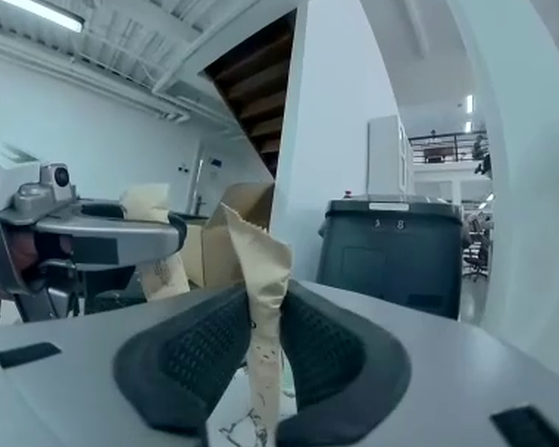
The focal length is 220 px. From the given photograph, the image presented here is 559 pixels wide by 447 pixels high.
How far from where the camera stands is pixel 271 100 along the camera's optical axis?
2.29m

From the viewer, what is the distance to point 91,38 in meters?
1.64

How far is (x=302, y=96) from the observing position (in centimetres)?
101.7

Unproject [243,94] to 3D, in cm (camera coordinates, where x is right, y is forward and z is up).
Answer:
(-43.7, 234.3, 153.2)

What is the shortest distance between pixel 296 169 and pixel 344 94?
800mm

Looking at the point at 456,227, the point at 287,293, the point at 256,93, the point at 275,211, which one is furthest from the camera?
the point at 256,93

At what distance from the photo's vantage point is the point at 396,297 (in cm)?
73.1

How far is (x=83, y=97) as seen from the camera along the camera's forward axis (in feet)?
7.73

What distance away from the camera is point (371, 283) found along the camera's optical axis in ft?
2.55

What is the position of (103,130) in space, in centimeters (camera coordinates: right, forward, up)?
(-280.1, 271.7, 133.3)

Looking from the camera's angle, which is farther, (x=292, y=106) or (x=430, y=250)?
(x=292, y=106)

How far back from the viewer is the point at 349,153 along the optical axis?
137.9 cm

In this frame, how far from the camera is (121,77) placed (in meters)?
2.47

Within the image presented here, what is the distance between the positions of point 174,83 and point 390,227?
3.09 meters

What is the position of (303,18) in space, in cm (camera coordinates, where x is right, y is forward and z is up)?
(18.0, 108.4, 135.6)

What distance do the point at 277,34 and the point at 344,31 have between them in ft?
2.20

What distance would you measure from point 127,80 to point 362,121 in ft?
11.47

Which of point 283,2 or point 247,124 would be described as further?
point 247,124

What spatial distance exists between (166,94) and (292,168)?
2.94 meters

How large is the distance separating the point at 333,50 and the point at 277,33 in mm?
795

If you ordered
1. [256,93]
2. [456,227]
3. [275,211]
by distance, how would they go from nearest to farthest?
1. [456,227]
2. [275,211]
3. [256,93]

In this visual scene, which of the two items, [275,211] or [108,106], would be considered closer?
[275,211]

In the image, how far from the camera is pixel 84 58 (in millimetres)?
1946
